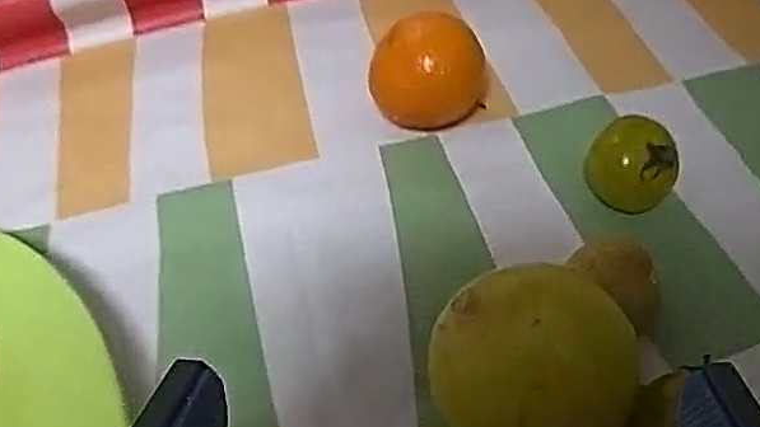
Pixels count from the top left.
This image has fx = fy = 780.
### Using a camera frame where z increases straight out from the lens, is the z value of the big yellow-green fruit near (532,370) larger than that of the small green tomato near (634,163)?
no

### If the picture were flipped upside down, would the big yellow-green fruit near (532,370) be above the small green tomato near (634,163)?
yes

